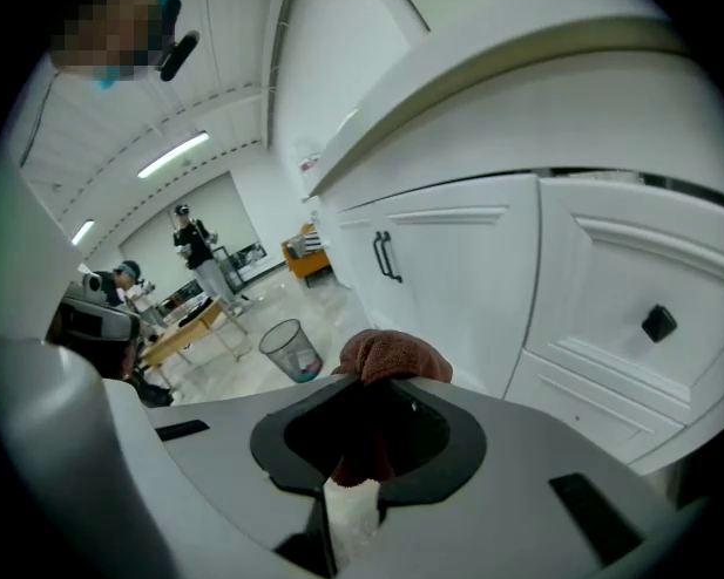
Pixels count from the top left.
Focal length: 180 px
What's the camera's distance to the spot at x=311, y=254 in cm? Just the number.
193.8
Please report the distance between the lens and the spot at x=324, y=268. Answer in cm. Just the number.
214.3
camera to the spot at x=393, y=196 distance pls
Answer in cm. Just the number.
28.8
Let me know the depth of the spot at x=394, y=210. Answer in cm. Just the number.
30.2
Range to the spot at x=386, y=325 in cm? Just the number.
66.6
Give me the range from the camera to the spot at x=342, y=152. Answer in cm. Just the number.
27.0
